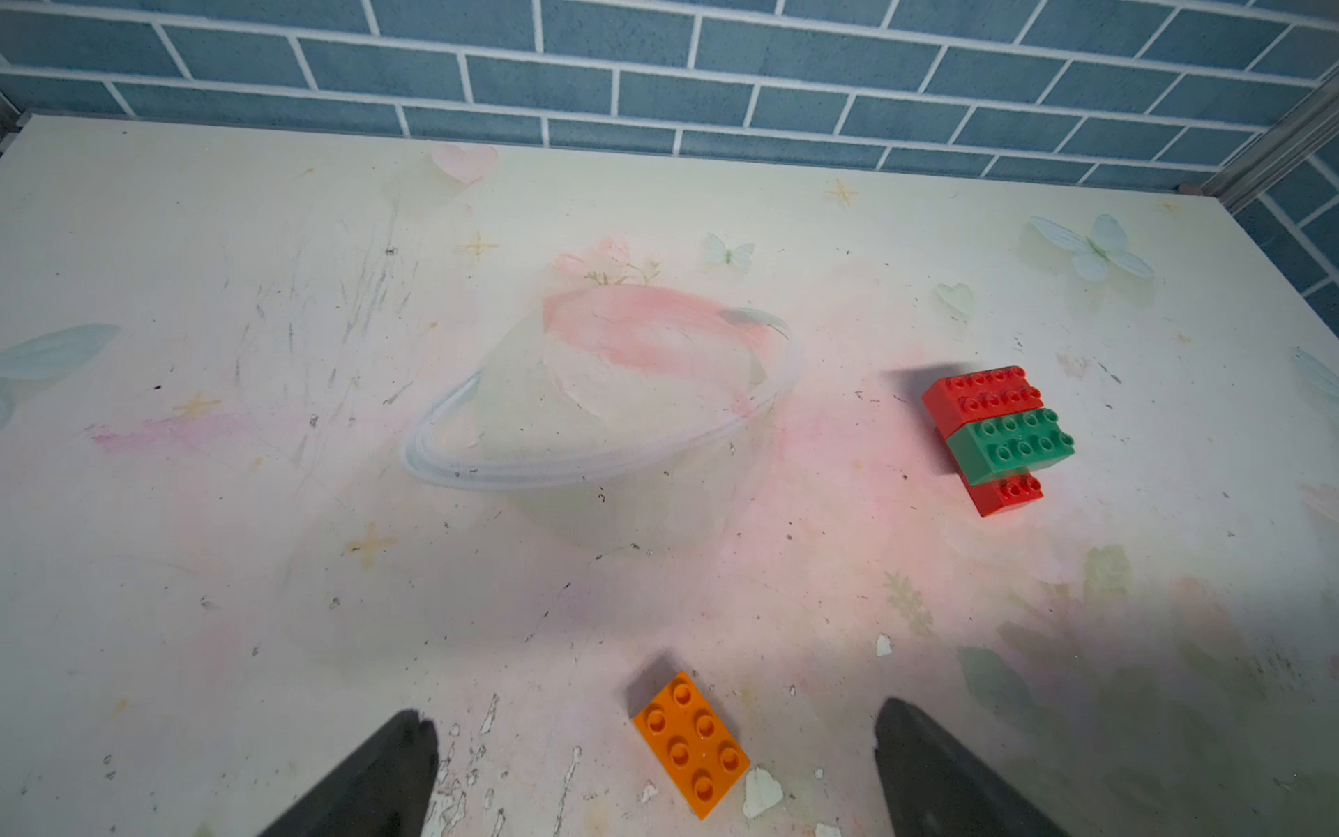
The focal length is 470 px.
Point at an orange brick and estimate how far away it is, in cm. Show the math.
Pixel: (692, 743)
Edge pixels: (663, 767), (722, 723)
Size in the image = sqrt((722 - 663)^2 + (767 - 723)^2) = 74 px
Physical size ≈ 3.1 cm
Depth = focal length * physical size / size in the image = 470 * 3.1 / 74 = 19.7 cm
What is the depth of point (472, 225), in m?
0.357
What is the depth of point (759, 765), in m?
0.228
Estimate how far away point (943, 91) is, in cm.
42.0
